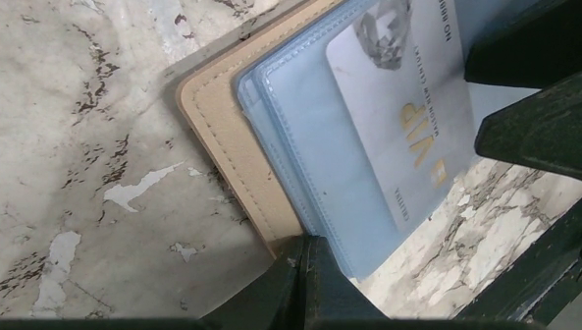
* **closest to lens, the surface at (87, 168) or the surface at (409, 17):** The surface at (87, 168).
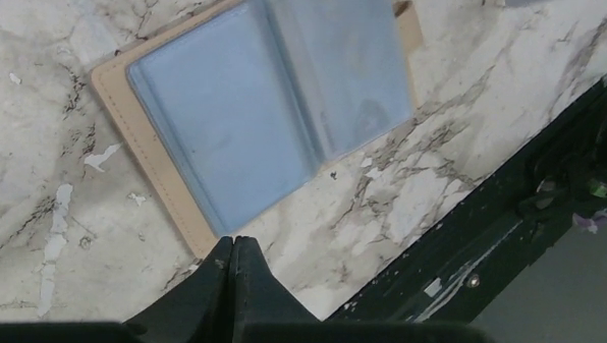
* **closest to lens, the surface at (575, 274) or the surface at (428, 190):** The surface at (428, 190).
